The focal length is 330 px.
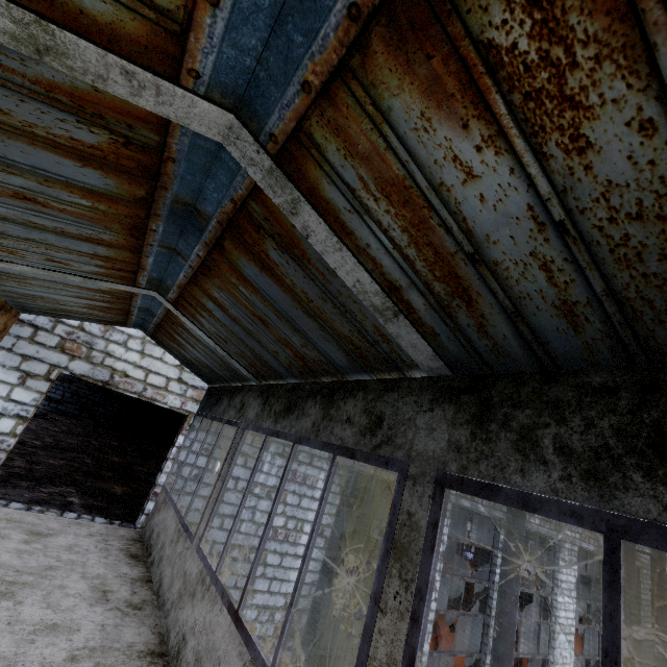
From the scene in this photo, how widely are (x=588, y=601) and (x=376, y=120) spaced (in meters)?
22.1

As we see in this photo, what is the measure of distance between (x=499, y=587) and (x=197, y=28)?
14087 millimetres

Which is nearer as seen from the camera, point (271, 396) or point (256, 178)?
point (256, 178)

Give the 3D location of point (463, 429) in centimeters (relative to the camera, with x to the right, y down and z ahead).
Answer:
(71, 53, 183)

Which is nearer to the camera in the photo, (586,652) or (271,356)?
(271,356)

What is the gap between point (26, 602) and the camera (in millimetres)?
3412

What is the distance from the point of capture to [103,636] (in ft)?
10.9

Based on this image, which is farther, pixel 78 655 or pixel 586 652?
pixel 586 652

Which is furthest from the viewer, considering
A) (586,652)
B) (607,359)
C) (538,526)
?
(586,652)

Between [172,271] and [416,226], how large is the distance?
2774 mm

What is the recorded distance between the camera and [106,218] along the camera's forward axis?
2465mm

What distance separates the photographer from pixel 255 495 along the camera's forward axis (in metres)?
7.56

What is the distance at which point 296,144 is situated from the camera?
144 centimetres

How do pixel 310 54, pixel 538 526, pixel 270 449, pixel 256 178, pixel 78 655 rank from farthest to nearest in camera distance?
pixel 538 526, pixel 270 449, pixel 78 655, pixel 256 178, pixel 310 54

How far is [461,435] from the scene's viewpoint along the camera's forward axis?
183cm

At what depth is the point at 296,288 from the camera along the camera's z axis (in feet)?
7.61

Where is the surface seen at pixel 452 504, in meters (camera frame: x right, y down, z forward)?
(4.01, 5.76, 11.20)

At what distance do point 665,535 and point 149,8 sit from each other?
2.42m

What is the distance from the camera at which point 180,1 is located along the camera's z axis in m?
1.08

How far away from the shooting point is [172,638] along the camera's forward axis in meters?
3.44

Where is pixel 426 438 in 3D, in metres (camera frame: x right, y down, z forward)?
(0.56, 0.63, 2.00)

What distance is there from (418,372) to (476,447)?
666 mm

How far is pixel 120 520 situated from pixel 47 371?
3135mm
